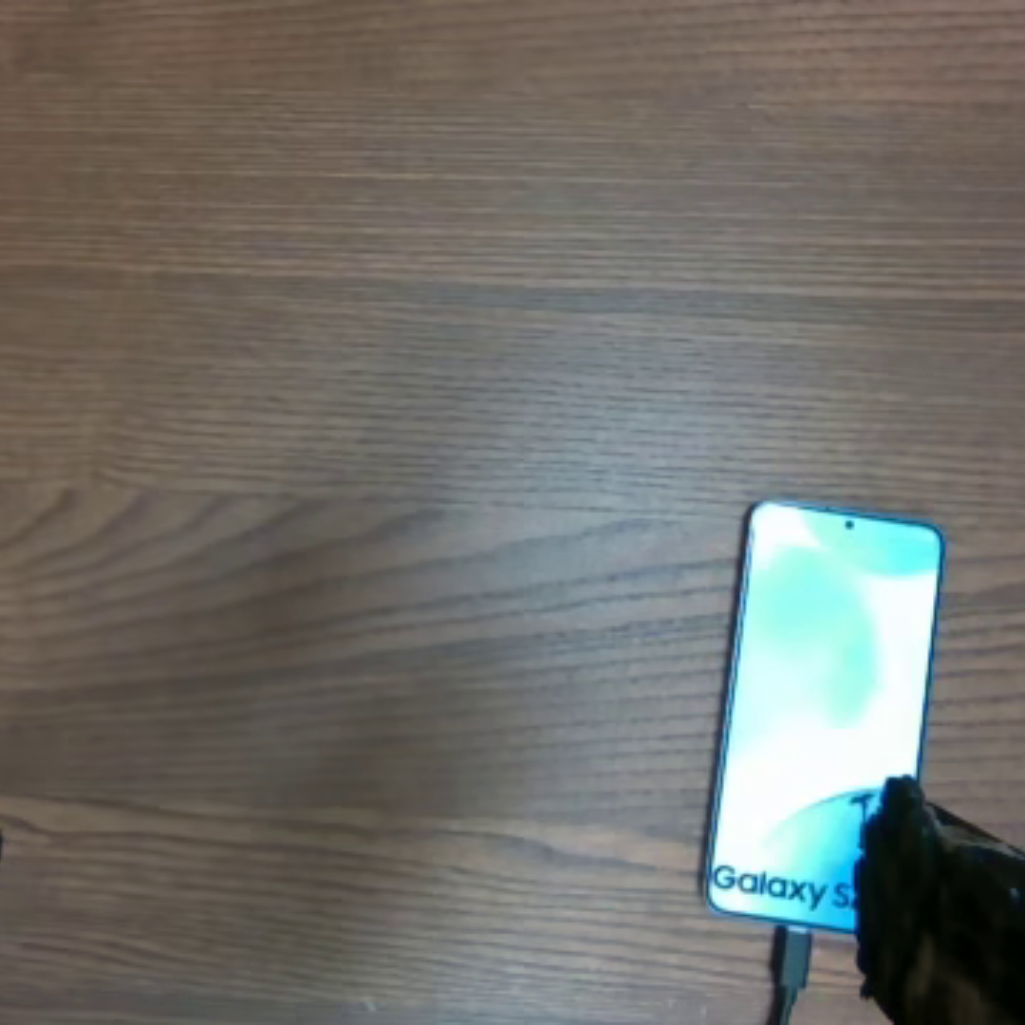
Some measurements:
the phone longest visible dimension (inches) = 6.1
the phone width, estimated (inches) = 3.0
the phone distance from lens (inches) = 13.9
